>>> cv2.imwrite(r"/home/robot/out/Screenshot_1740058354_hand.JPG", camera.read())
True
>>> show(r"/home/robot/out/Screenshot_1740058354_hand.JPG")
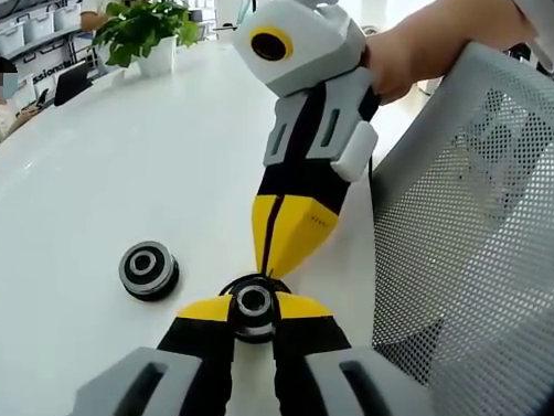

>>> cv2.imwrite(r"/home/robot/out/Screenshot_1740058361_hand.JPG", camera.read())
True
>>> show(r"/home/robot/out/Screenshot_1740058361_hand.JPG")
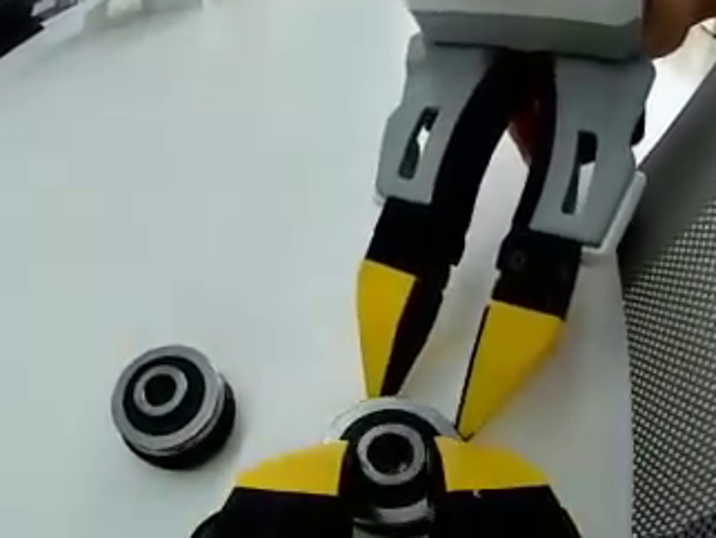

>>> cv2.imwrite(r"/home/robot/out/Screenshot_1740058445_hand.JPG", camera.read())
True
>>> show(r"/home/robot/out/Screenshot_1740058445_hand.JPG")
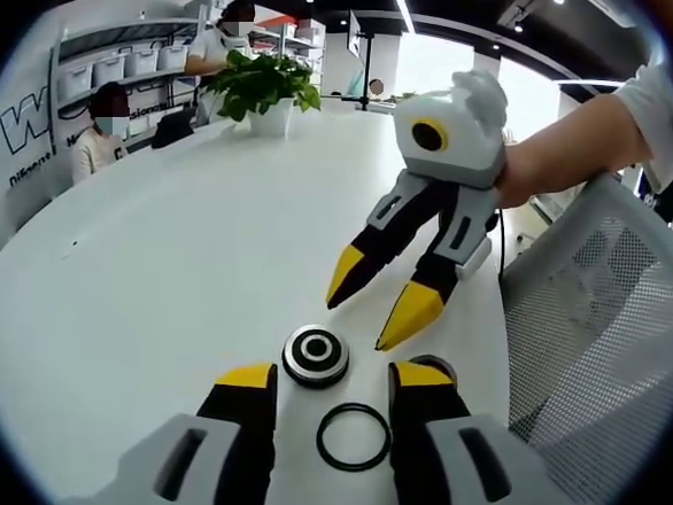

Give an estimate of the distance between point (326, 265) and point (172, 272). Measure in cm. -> 16.3
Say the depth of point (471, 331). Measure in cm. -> 18.1
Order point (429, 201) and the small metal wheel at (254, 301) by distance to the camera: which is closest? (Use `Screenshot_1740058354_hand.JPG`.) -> small metal wheel at (254, 301)
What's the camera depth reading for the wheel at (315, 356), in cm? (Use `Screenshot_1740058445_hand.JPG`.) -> 14.0
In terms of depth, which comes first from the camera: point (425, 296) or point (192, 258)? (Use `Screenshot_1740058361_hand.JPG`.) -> point (425, 296)
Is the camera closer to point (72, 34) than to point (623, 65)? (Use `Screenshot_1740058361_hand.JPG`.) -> no
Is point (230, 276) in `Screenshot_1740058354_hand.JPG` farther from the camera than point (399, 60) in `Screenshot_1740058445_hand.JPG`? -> no
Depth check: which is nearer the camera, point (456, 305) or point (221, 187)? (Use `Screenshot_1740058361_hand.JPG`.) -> point (456, 305)
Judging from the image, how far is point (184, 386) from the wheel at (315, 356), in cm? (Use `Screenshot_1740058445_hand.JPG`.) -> 10.0
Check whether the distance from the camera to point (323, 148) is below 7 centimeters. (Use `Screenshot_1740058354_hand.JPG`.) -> no
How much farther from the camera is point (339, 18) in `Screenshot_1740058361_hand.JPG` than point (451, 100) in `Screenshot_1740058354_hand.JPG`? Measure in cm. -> 33.1
